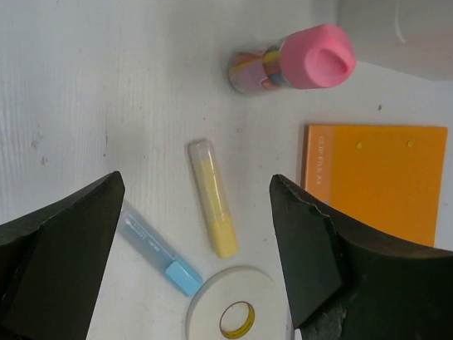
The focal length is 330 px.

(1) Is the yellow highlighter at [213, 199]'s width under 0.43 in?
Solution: No.
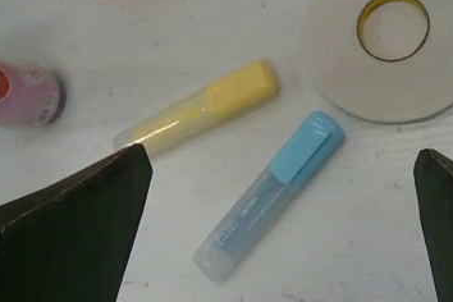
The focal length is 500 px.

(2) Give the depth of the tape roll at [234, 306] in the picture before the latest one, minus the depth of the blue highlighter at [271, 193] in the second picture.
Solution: 2.2 in.
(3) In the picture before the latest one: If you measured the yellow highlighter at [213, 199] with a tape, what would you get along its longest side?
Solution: 4.7 in.
